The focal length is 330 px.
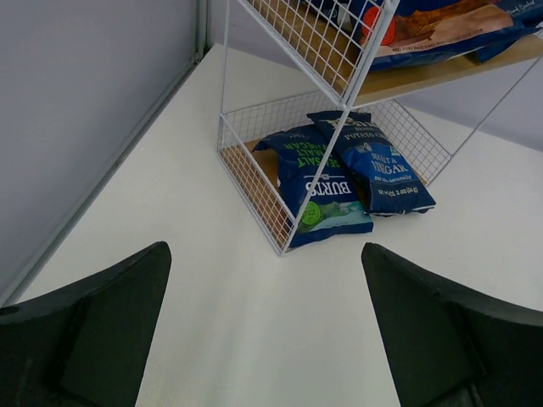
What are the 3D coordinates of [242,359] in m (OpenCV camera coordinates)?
(-0.033, 0.164, 0.353)

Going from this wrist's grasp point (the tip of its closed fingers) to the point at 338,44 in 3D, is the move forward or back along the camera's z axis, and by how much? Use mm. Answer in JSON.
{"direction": "forward", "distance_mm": 110}

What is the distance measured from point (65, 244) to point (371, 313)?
0.378 metres

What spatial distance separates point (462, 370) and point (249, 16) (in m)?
0.722

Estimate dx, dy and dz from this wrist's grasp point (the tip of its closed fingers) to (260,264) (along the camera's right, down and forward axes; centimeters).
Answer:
(-1.3, 5.4, 27.2)

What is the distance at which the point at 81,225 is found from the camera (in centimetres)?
40.4

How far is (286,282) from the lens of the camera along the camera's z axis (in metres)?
0.413

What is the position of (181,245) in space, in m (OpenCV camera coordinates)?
(-0.115, 0.049, 0.415)

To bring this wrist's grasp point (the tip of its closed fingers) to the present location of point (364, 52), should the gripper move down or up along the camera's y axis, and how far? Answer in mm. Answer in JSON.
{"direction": "up", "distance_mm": 120}

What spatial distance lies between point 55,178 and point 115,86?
15.5 cm

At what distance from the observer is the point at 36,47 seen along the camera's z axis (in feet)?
1.030

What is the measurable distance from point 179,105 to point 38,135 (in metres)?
0.247

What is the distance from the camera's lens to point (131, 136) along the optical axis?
0.515 metres

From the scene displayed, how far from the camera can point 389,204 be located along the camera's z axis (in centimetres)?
46.2

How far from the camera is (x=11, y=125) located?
1.032 feet

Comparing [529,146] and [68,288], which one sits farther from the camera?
[529,146]

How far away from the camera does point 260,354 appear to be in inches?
14.13

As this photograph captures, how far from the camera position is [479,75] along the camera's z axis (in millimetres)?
625

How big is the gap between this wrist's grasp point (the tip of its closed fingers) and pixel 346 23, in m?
0.199

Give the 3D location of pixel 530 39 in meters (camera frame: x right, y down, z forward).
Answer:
(0.279, -0.181, 0.354)

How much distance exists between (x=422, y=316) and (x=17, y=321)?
9.5cm

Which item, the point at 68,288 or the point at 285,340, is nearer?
the point at 68,288

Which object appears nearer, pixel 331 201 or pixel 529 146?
pixel 331 201

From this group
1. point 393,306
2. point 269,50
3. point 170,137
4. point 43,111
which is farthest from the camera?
point 269,50

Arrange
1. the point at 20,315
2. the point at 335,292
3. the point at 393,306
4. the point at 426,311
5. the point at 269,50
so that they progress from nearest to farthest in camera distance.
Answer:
1. the point at 20,315
2. the point at 426,311
3. the point at 393,306
4. the point at 335,292
5. the point at 269,50

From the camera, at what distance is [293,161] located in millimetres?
436

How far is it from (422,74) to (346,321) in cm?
28.2
